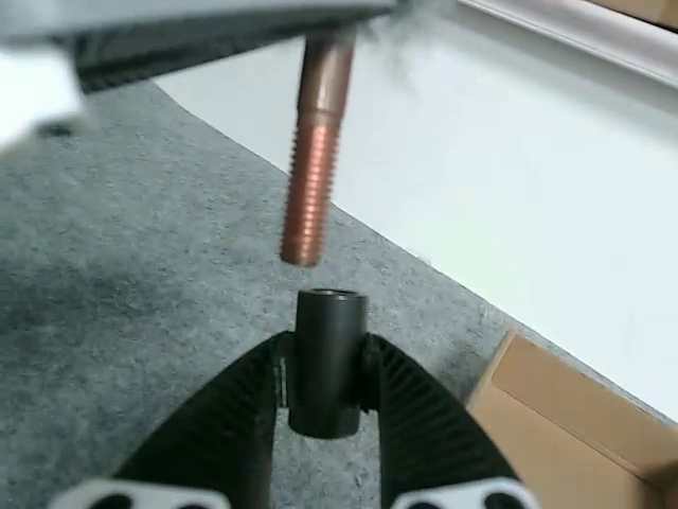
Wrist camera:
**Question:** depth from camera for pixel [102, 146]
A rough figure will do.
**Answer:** 47 cm

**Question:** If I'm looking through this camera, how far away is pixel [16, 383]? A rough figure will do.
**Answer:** 23 cm

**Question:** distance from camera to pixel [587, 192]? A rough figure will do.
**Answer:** 46 cm

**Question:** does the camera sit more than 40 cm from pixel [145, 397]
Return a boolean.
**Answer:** False

